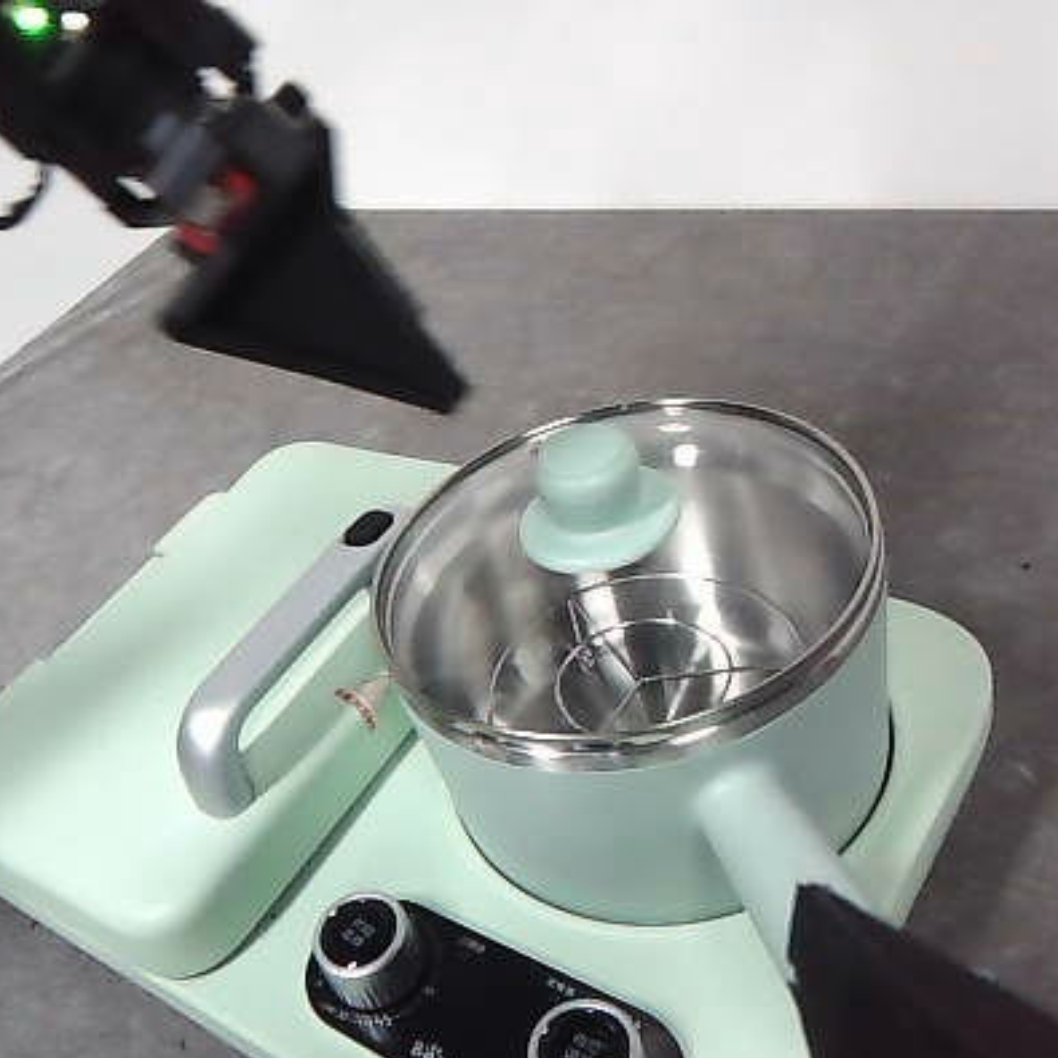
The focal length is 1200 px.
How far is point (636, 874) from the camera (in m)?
0.366
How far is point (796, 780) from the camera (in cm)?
34.5
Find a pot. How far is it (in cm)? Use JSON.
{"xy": [633, 603], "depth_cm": 39.7}
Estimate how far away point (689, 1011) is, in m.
0.361
